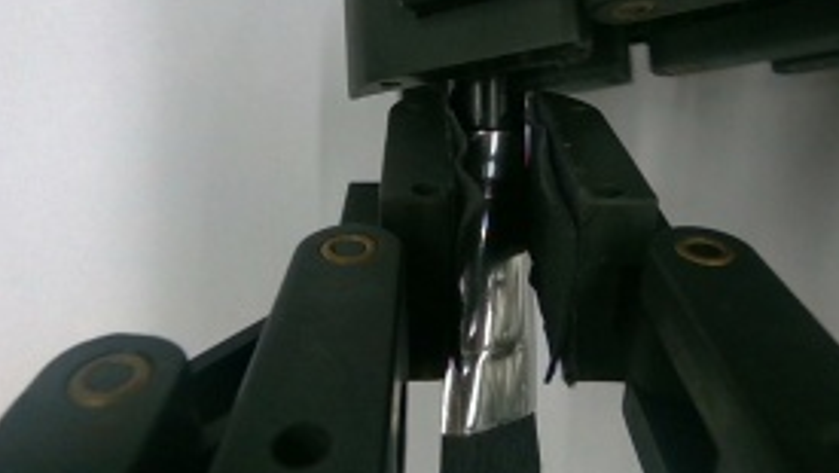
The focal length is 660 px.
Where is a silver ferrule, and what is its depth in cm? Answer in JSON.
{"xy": [486, 398], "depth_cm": 9.8}
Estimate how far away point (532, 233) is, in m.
0.10
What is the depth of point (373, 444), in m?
0.05
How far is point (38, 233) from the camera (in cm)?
16.3
